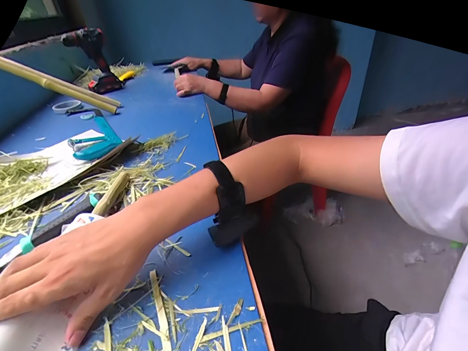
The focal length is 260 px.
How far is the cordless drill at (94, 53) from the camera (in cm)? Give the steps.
Edges: (78, 29), (106, 93)
Real size ≈ 26.7 cm
Size in the image = √((106 - 78)² + (93 - 29)²) = 70 px
Depth = focal length · real size / size in the image = 260 · 26.7 / 70 = 99.2 cm
